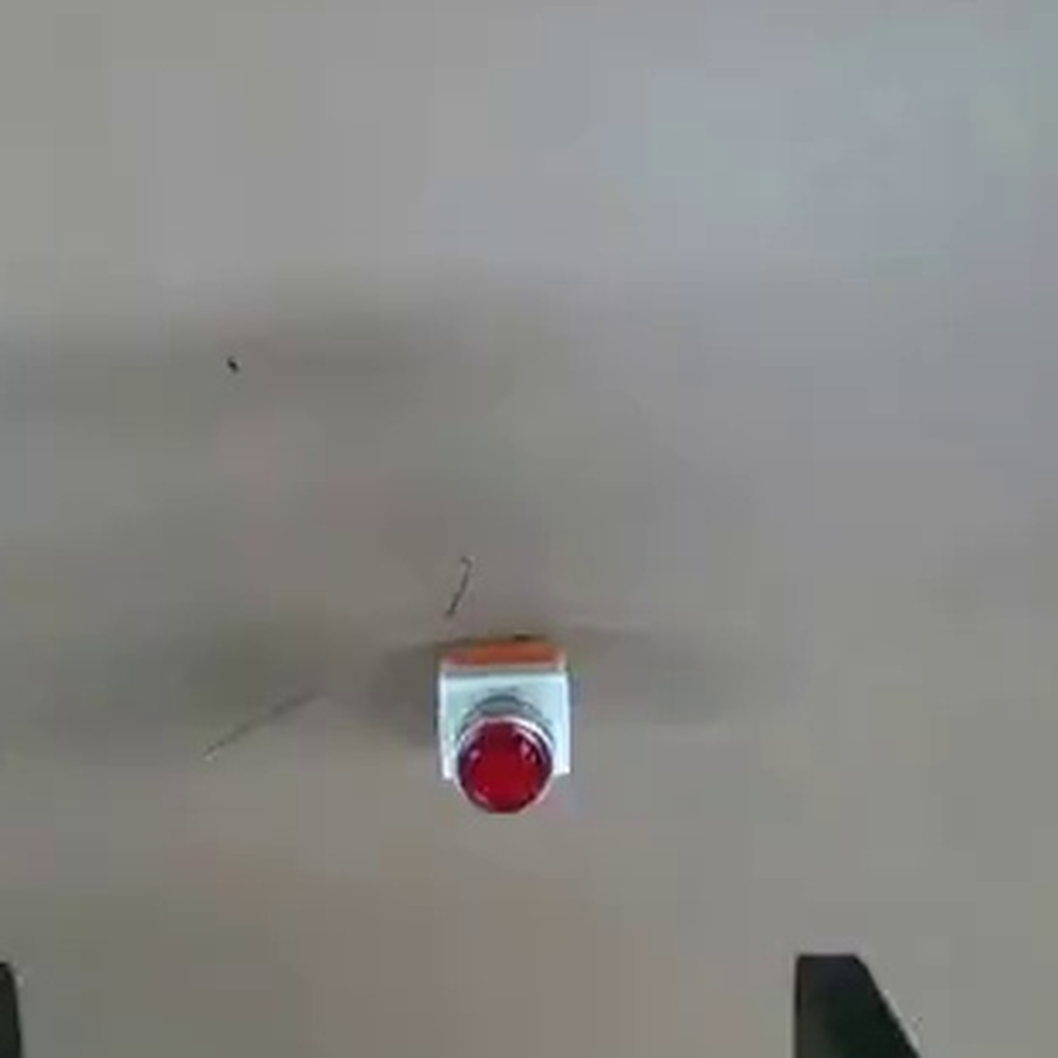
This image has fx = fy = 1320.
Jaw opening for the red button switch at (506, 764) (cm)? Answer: 2.4 cm
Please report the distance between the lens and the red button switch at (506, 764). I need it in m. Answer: 0.340 m
